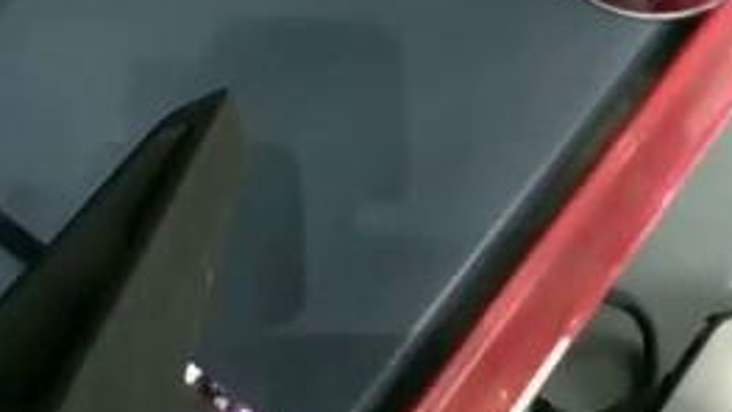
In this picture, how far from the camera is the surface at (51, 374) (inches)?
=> Estimated at 3.6 inches.
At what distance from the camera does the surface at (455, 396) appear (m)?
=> I'd estimate 0.221 meters.
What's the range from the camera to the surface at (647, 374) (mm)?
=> Approximately 1069 millimeters.
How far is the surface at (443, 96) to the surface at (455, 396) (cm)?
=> 7.5 centimeters
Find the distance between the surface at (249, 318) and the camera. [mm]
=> Approximately 224 millimeters.
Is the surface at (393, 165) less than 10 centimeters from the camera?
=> No
